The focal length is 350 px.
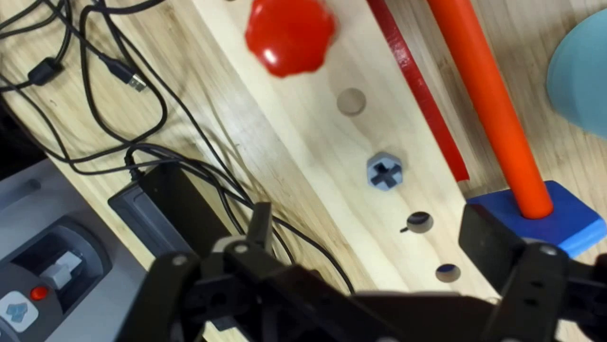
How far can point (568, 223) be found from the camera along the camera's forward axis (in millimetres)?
224

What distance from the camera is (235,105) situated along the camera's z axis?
308 mm

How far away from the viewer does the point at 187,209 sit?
32.0 centimetres

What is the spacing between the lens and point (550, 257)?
11.2 cm

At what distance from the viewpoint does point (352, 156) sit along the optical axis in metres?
0.18

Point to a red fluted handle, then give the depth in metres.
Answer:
[289, 37], 0.088 metres

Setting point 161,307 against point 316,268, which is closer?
point 161,307

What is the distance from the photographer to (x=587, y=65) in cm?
21.1

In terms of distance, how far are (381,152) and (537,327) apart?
11.4cm

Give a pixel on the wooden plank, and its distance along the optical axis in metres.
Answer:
(331, 147), 0.182 metres

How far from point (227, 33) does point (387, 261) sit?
15.5 centimetres

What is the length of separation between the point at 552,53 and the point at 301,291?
0.899 ft

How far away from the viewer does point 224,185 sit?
338 millimetres

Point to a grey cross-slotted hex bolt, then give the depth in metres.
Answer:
(385, 171), 0.177 metres

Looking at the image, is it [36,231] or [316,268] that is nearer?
[316,268]

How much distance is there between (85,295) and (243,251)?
1.674 feet

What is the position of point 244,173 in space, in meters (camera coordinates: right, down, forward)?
(-0.057, 0.001, 0.335)

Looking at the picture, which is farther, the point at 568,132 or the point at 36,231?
the point at 36,231

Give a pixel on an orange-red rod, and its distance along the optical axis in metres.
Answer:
[496,106], 0.210 metres

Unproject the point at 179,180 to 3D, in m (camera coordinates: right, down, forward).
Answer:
(-0.118, 0.007, 0.328)

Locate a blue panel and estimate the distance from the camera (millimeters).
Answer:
(571,212), 229 millimeters

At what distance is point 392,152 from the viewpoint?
179 millimetres
